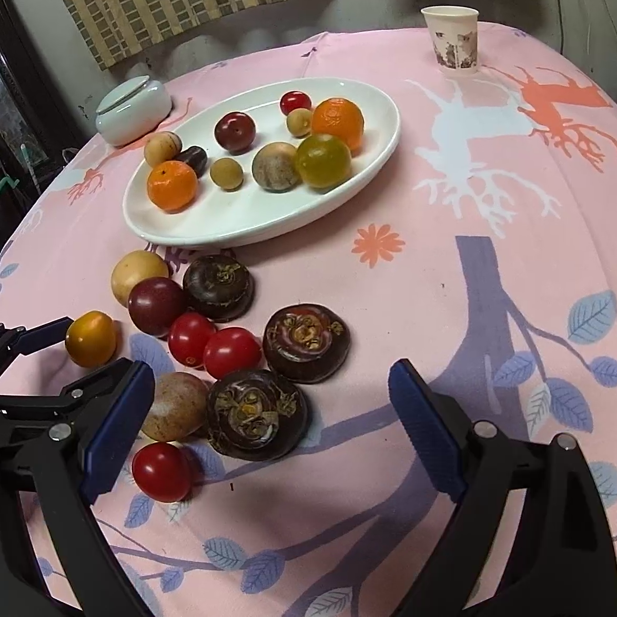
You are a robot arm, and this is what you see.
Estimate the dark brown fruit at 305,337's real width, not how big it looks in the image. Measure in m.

approx. 0.042 m

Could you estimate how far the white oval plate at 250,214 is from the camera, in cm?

approx. 24.0 cm

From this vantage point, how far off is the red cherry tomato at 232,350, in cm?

approx. 15.8 cm

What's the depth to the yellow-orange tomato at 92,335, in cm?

approx. 19.5 cm

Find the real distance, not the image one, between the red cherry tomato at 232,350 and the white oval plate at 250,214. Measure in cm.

approx. 11.7 cm

